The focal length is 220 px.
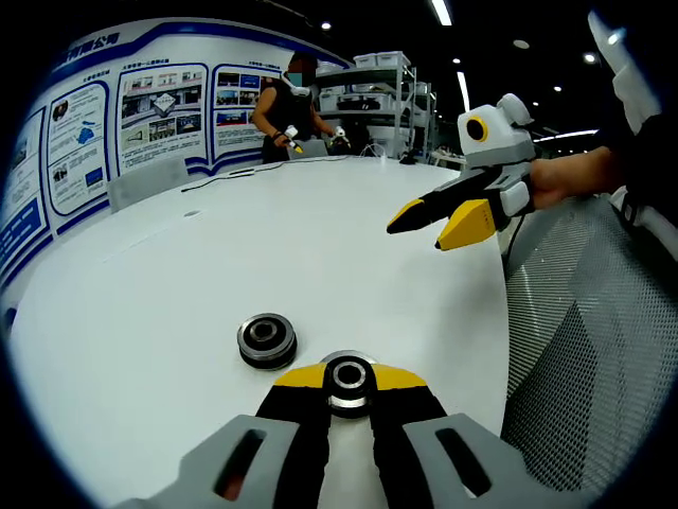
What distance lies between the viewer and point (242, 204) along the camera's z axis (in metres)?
0.465

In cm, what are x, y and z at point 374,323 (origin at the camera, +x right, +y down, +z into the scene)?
(2.3, 5.3, 17.9)

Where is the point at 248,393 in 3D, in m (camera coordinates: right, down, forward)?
(-0.064, 0.087, 0.117)

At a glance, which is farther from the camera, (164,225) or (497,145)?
(164,225)

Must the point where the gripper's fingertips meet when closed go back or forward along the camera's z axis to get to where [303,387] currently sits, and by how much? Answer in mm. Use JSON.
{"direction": "back", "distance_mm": 38}

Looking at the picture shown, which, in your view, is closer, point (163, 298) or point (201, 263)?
point (163, 298)

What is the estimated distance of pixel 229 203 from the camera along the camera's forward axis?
479mm

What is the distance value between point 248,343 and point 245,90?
2.650m

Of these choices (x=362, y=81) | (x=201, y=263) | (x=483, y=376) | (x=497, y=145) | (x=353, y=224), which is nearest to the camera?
(x=483, y=376)

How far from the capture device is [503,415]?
9.7 cm

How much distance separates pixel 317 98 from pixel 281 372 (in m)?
3.133

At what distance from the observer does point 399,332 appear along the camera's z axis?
171 millimetres

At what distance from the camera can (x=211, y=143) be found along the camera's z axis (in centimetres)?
172.0

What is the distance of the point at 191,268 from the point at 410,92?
10.238 ft

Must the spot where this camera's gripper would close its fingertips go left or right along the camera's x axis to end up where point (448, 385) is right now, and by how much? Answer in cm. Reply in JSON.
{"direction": "right", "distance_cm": 6.7}

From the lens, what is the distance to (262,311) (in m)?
0.186

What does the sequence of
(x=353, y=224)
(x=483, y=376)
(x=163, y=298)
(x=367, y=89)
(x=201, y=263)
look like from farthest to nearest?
(x=367, y=89) > (x=353, y=224) > (x=201, y=263) > (x=163, y=298) > (x=483, y=376)

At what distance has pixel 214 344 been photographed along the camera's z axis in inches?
5.83

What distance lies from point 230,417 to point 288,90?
166.0 cm

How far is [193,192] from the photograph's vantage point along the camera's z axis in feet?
2.059

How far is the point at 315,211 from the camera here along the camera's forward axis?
41.4cm

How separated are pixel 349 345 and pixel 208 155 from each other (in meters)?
2.383

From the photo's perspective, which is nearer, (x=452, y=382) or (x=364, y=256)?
(x=452, y=382)

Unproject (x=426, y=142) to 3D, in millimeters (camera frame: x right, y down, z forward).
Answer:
(1253, -1833, 3007)

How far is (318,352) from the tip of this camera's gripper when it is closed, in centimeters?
4.5

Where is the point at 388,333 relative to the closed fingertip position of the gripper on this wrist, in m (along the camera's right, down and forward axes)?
(0.030, 0.000, 0.055)

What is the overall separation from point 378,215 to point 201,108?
2.232 metres
